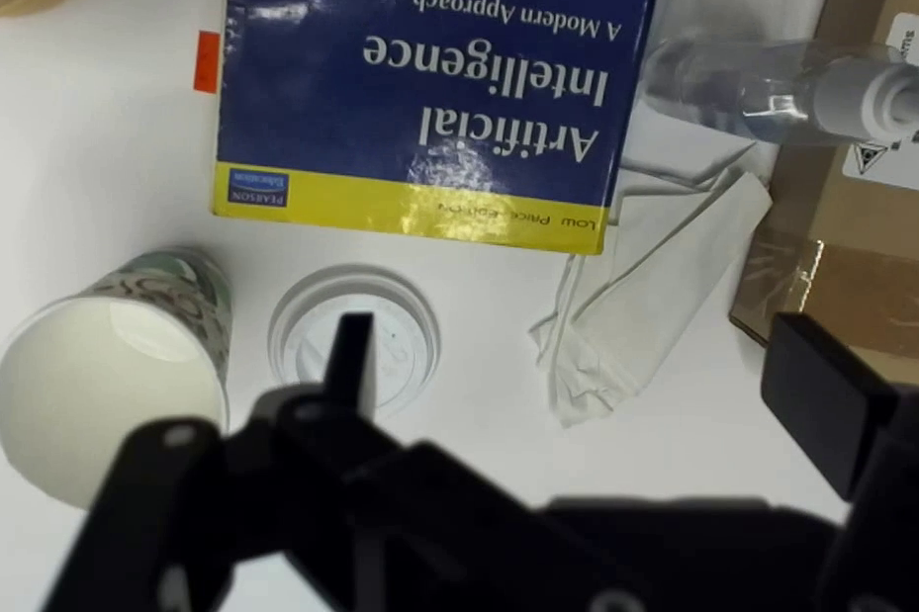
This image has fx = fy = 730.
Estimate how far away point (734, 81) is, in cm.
30.8
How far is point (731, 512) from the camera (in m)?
0.095
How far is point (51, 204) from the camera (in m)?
0.351
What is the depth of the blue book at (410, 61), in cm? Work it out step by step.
Physical span ≈ 17.8 cm
Endpoints: (225, 49), (636, 77)
Span in pixels = sqrt((636 - 225)^2 + (77 - 49)^2) = 412 px
Distance = focal length * physical span / span in pixels = 730 * 17.8 / 412 = 31.5 cm
